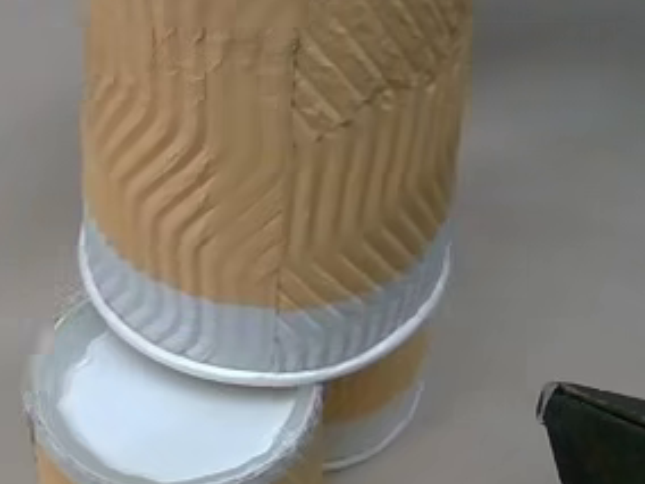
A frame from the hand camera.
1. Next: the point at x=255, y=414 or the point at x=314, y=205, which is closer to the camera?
It's the point at x=314, y=205.
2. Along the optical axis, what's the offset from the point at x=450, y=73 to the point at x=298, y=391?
Estimated 2.3 cm.
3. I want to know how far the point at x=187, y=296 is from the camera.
I'd say 14.1 cm.
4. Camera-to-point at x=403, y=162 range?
13.5 cm.
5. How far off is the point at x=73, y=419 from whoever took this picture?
15.4 cm, roughly.
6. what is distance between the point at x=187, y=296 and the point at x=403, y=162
Straight line: 3.8 cm.
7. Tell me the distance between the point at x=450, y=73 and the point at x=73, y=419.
8.5 cm or so.
